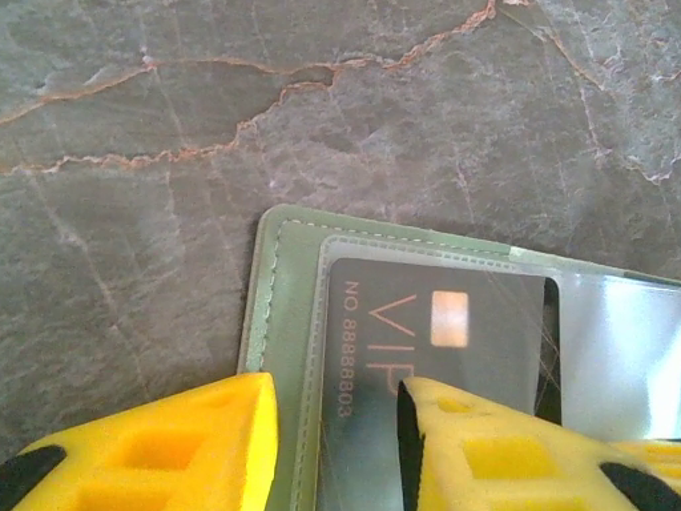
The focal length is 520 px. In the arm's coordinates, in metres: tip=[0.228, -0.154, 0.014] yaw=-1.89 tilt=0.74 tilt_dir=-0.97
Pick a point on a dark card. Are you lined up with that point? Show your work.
Dark card: at (435, 347)
Where the gripper would land, going straight down: (313, 400)
Offset right in the image ≈ 0.028 m
Offset up in the image ≈ 0.007 m
Image right, in the arm's axes = (cos(yaw), sin(yaw)) = (cos(-1.89), sin(-1.89)) = (-0.314, -0.949)
Image up, in the arm's axes = (-sin(yaw), cos(yaw)) = (0.949, -0.314)
Move = offset right × image right + offset up × image up = 0.028 × (-0.314, -0.949) + 0.007 × (0.949, -0.314) = (-0.002, -0.029) m
New position = tip + move = (0.228, -0.154) + (-0.002, -0.029) = (0.226, -0.183) m
Distance to move = √((-0.002)² + (-0.029)²) = 0.029 m
Lined up (within 0.02 m)? 0.029 ≥ 0.02, so no
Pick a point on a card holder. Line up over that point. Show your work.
Card holder: at (278, 294)
Where the gripper would land, going straight down: (313, 400)
Offset right in the image ≈ -0.007 m
Offset up in the image ≈ 0.020 m
Image right, in the arm's axes = (cos(yaw), sin(yaw)) = (cos(-1.89), sin(-1.89)) = (-0.314, -0.949)
Image up, in the arm's axes = (-sin(yaw), cos(yaw)) = (0.949, -0.314)
Move = offset right × image right + offset up × image up = -0.007 × (-0.314, -0.949) + 0.020 × (0.949, -0.314) = (0.021, 0.000) m
New position = tip + move = (0.228, -0.154) + (0.021, 0.000) = (0.249, -0.154) m
Distance to move = √(0.021² + 0.000²) = 0.021 m
Already lined up (within 0.02 m)? 0.021 ≥ 0.02, so no
